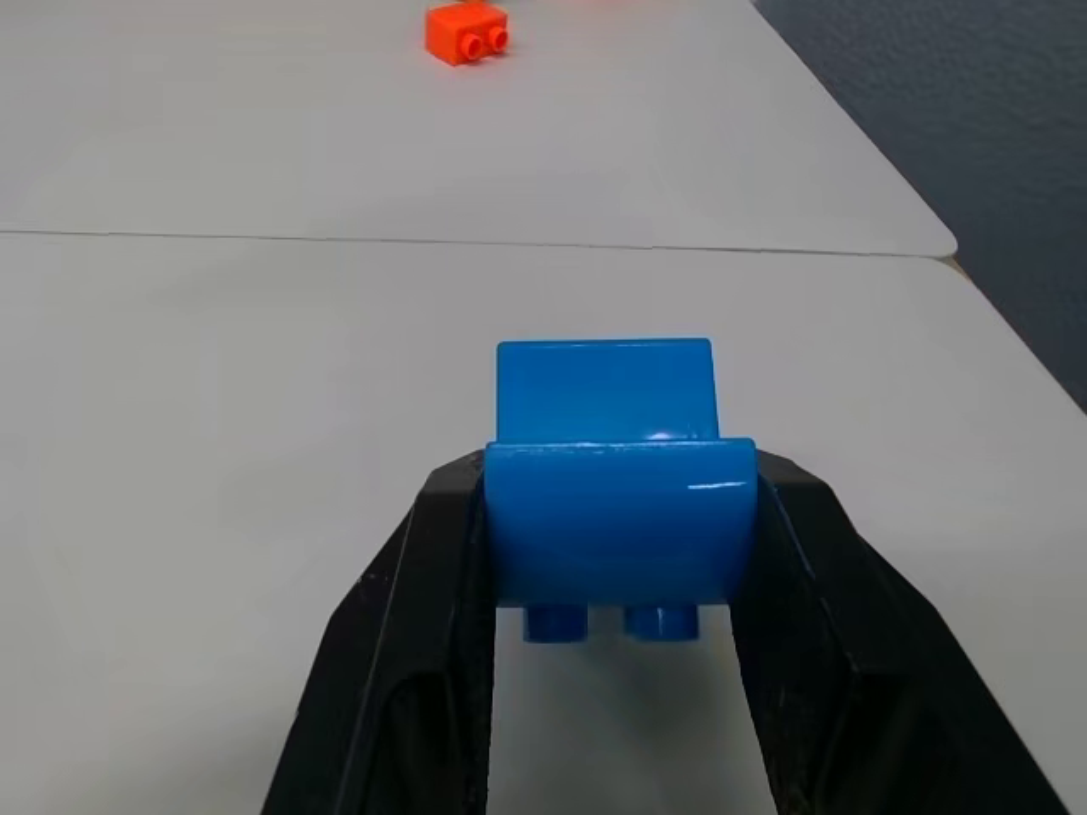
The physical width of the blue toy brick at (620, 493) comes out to 0.031 m.
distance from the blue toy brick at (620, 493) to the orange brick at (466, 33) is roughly 0.307 m
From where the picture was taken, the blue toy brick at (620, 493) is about 0.077 m away.
